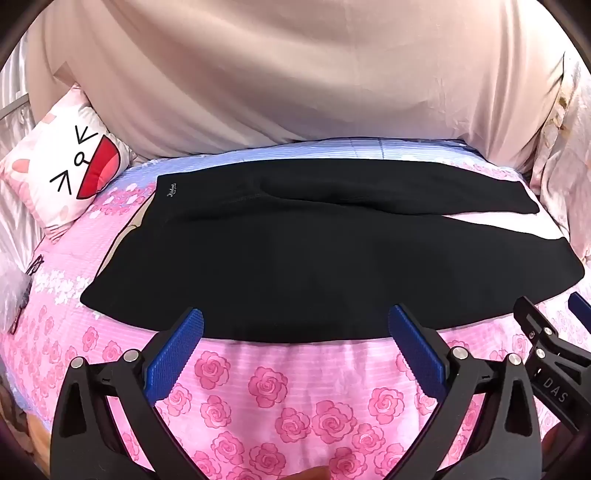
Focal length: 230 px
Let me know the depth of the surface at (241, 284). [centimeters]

24.3 centimeters.

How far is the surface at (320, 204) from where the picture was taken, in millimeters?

319 millimeters.

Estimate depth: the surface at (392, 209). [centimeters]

30.9 centimeters.

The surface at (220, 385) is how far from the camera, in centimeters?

16.9 centimeters.

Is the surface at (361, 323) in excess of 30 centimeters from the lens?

No.

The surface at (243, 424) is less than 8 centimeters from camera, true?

No.

